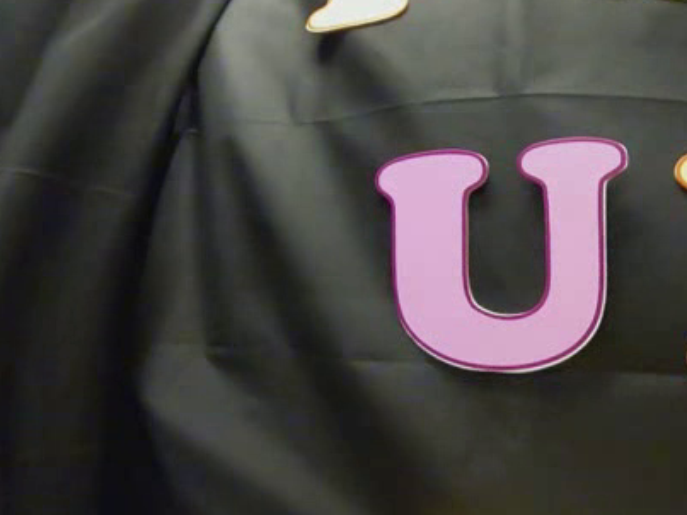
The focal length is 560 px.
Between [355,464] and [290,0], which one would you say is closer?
[355,464]

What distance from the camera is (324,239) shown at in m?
0.748

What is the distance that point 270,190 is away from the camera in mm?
792

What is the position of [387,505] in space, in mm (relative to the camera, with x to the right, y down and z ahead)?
(41, 375, 668)

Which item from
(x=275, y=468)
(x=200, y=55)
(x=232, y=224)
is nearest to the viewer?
(x=275, y=468)

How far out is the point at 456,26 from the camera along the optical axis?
75.5cm

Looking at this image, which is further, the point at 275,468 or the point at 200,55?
the point at 200,55

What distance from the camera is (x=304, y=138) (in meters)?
0.814

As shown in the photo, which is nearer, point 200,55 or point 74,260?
point 74,260

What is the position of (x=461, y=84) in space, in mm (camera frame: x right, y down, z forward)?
(146, -277, 718)

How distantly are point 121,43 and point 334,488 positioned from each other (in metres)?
0.845

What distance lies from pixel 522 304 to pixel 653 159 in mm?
257

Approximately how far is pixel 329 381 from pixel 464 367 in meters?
0.191

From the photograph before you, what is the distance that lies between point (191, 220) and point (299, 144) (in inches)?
8.27

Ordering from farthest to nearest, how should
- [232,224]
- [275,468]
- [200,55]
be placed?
[200,55]
[232,224]
[275,468]

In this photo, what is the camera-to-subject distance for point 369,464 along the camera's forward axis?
68.3 centimetres

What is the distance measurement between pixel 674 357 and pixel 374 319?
0.374 metres

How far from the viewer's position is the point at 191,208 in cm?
84.6

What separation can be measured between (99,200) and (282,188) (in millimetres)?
281

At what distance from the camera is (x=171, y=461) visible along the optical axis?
738 mm

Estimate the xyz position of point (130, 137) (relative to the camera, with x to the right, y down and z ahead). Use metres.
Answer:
(-0.352, -0.218, 0.809)

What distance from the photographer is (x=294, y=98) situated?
2.780 ft

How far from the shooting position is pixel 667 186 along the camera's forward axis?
1.788ft
